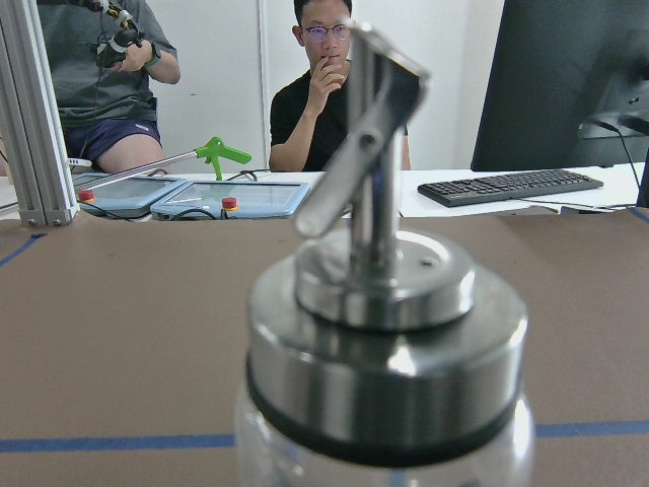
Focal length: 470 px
Q1. Let me know the depth of the spot at pixel <85, 70>.
Options: 458.8 inches | 117.9 inches | 232.6 inches | 59.8 inches
A1. 59.8 inches

Q2. From where the camera is, is the spot at pixel <393, 191> the more distant one compared to the spot at pixel <121, 277>?
Options: No | Yes
A2. No

Q3. Which is the more distant of the spot at pixel <162, 165> and the spot at pixel <330, 134>?
Options: the spot at pixel <162, 165> | the spot at pixel <330, 134>
A3. the spot at pixel <330, 134>

Q4. Measure how far the spot at pixel <85, 70> and the spot at pixel <162, 165> are from each other.
Options: 47.5 inches | 26.5 inches
A4. 26.5 inches

Q5. What's the depth to the spot at pixel <462, 309>?
Options: 3.8 inches | 7.4 inches
A5. 7.4 inches

